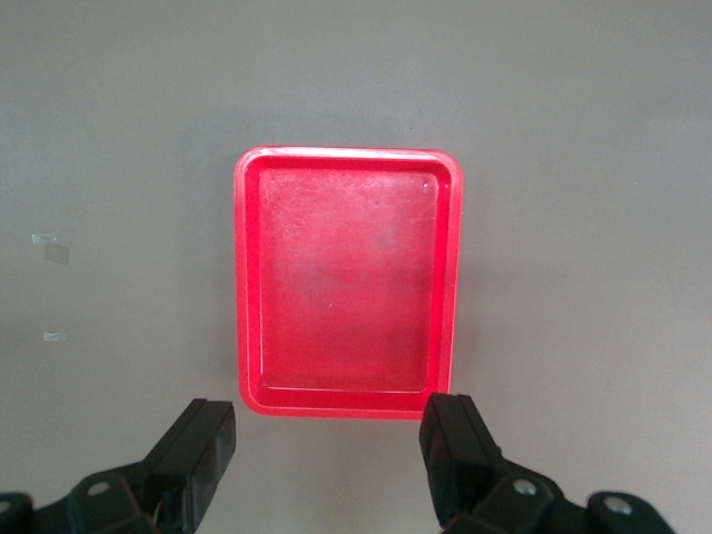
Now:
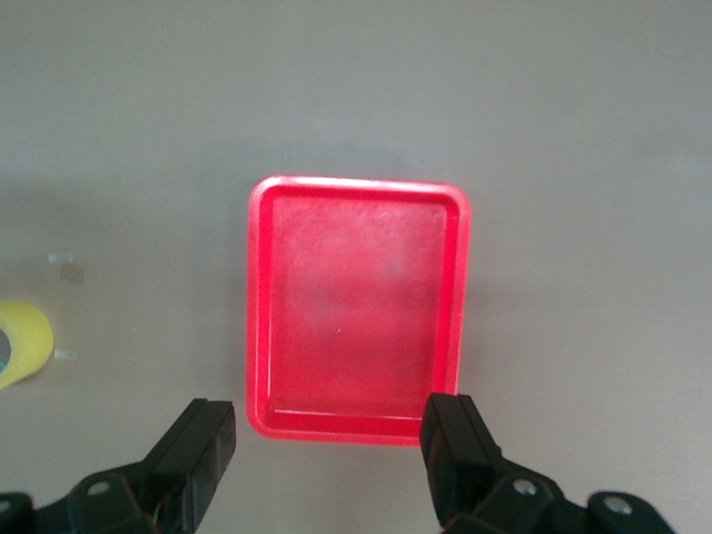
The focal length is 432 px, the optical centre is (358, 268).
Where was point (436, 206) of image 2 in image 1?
[427, 174]
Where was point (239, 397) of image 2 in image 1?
[232, 375]
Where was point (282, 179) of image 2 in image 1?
[267, 150]
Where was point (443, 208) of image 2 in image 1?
[434, 176]
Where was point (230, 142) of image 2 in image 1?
[213, 114]
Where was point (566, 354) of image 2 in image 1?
[563, 324]
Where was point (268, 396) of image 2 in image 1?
[261, 373]
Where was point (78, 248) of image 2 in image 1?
[61, 228]
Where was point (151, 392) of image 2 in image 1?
[143, 372]
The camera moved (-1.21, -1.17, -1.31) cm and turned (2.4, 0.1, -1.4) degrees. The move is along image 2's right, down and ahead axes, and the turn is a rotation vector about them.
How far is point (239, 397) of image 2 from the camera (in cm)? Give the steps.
In image 1: (232, 375)
Lens distortion: small
With the camera's turn undone = (232, 375) rotated by (-2.4, -0.1, 1.4) degrees = (227, 391)
Shift in x = 227 - 239 = -12 px
Pixels from centre = 227 - 358 = -131 px
Depth = (focal length * move right - pixels from centre * move ahead) / shift = (432 * (-1.21) - (-131) * (-1.31)) / (-12) = (-522.72 - 171.61) / (-12) = -694.33 / (-12) = 57.9 cm
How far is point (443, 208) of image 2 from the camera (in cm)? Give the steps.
In image 1: (434, 176)
Lens distortion: small
With the camera's turn undone = (434, 176) rotated by (-2.4, -0.1, 1.4) degrees = (435, 197)
Shift in y = 197 - 208 = -11 px
Pixels from centre = 197 - 268 = -71 px
Depth = (focal length * move down - pixels from centre * move ahead) / shift = (432 * (-1.17) - (-71) * (-1.31)) / (-11) = (-505.44 - 93.01) / (-11) = -598.45 / (-11) = 54.4 cm
